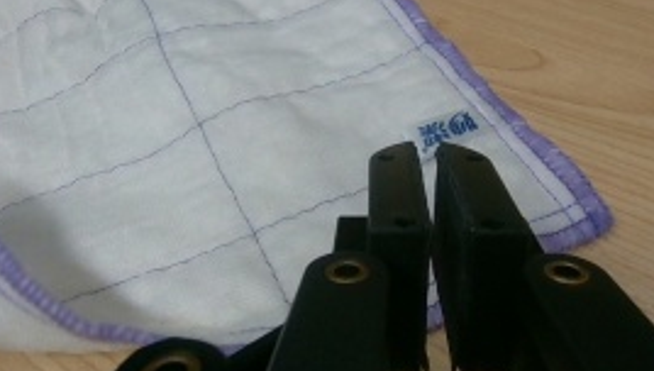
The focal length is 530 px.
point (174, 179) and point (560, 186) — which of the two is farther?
point (174, 179)

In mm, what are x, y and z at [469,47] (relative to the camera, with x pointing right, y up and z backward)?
(54, 52, -196)

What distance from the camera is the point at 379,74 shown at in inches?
7.65

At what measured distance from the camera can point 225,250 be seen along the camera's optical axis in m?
0.17

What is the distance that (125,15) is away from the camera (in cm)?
23.3

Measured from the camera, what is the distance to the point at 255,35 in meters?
0.22

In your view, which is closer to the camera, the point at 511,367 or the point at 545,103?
the point at 511,367

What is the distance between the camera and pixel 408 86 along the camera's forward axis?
189mm

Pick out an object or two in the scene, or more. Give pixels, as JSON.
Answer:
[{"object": "blue label", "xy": [450, 130]}]

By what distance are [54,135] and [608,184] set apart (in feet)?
0.63

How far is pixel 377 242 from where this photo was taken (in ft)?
0.25

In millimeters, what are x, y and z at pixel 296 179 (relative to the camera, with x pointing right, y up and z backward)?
(-10, 2, -175)

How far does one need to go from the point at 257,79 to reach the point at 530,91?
0.10 metres

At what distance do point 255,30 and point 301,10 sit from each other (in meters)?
0.02

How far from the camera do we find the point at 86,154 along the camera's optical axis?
19.4cm

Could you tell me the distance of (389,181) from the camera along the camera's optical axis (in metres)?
0.09

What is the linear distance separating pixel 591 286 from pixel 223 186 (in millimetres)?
131

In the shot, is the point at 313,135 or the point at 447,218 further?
the point at 313,135
